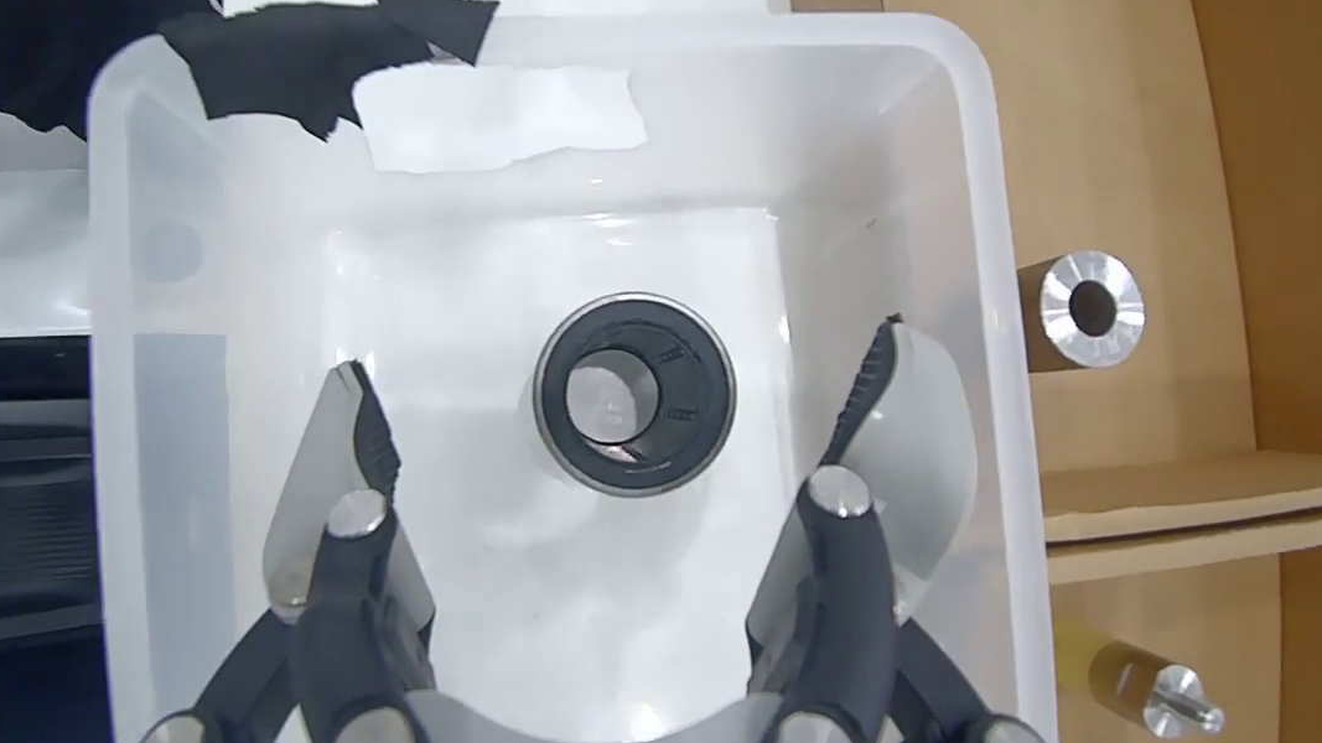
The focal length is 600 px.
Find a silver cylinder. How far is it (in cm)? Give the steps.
Position in the image: (1084, 317)
Edges: (1075, 252), (1090, 366)
Apparent span = √((1090 - 1075)² + (366 - 252)²) = 115 px
True span ≈ 3.7 cm
Distance = focal length × true span / apparent span = 600 × 3.7 / 115 = 19.3 cm
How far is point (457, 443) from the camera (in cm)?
21.1
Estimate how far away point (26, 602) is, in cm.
45.1
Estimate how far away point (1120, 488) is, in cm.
18.8
